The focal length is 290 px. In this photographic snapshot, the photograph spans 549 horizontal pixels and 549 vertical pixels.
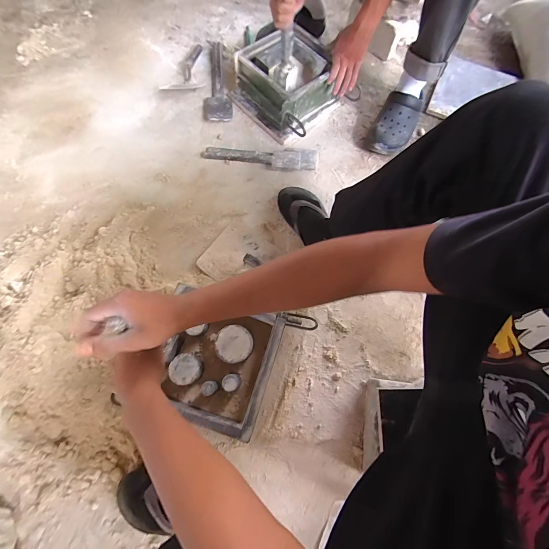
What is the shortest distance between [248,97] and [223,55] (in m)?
0.20

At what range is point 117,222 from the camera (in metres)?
0.76

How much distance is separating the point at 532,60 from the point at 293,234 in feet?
3.25

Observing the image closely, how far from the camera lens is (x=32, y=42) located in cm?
97.0

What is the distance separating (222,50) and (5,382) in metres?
1.08

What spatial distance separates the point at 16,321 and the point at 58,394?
18.2 centimetres

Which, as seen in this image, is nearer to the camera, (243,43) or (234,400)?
(234,400)

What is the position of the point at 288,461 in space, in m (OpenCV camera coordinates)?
(0.030, 0.407, 0.640)

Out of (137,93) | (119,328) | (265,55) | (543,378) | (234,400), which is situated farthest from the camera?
(137,93)

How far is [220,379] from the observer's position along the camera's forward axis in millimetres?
612

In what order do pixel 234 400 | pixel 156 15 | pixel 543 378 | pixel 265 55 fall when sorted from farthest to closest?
pixel 156 15, pixel 265 55, pixel 234 400, pixel 543 378

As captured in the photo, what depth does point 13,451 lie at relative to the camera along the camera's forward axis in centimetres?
59.8

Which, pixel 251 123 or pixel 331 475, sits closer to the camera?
pixel 331 475

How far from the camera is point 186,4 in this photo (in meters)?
0.98

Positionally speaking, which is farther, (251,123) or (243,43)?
(243,43)

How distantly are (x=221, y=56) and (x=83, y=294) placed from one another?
0.83m

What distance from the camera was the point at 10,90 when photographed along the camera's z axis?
2.936 ft

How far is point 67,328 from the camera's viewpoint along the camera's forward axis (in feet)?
2.15

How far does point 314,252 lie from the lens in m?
0.34

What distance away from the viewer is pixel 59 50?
37.86 inches

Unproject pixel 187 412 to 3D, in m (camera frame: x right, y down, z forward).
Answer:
(-0.162, 0.259, 0.549)

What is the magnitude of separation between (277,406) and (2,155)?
40.22 inches

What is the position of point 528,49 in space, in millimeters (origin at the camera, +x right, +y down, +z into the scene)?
(851, -751, 982)
